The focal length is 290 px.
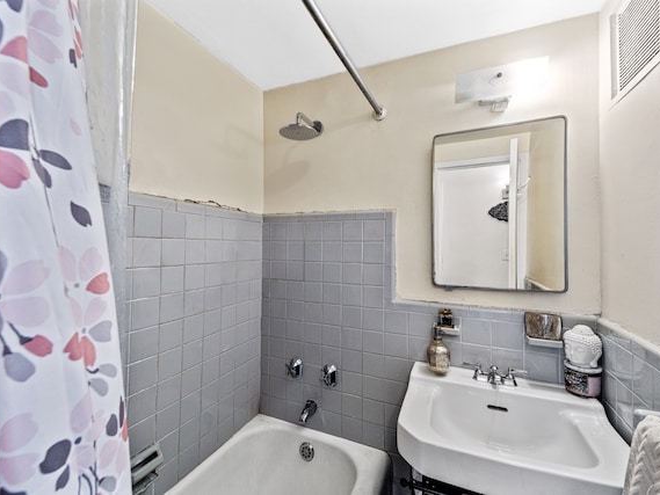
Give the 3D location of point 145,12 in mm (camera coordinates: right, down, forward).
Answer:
(-648, -824, 991)

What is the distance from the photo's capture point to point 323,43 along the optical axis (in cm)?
123

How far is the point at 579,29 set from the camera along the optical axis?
1.08m

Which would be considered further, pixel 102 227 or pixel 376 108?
pixel 376 108

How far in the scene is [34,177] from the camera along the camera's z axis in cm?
29

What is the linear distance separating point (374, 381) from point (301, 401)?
0.41m

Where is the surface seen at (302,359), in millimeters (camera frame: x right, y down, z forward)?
(-143, 570, 1451)

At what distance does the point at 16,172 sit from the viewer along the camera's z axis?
0.91ft

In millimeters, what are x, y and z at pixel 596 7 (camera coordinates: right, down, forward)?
(938, -845, 1041)

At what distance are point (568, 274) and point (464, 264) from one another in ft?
1.13

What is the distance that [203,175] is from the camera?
123 centimetres

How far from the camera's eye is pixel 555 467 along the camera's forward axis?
2.30 ft

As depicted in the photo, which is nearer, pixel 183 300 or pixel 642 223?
pixel 642 223

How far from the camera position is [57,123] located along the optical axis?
32cm

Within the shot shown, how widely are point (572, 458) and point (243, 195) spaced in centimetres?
158

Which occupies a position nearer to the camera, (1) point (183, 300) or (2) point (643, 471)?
(2) point (643, 471)

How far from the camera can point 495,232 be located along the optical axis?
116 centimetres

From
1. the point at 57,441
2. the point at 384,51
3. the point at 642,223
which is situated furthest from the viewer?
the point at 384,51

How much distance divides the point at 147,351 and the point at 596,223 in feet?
5.40

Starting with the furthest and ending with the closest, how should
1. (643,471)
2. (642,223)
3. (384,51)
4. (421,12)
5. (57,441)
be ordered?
(384,51) → (421,12) → (642,223) → (643,471) → (57,441)

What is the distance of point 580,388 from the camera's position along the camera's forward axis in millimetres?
987

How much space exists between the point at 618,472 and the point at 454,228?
2.68ft

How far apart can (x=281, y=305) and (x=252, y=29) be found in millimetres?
1244
